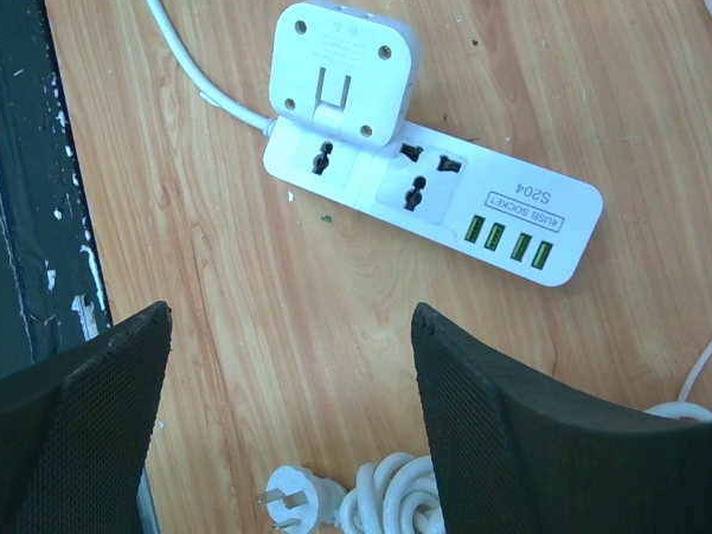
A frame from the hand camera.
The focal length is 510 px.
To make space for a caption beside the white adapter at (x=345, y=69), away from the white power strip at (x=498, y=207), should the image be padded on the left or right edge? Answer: left
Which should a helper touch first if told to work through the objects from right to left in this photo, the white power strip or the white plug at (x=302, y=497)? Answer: the white power strip
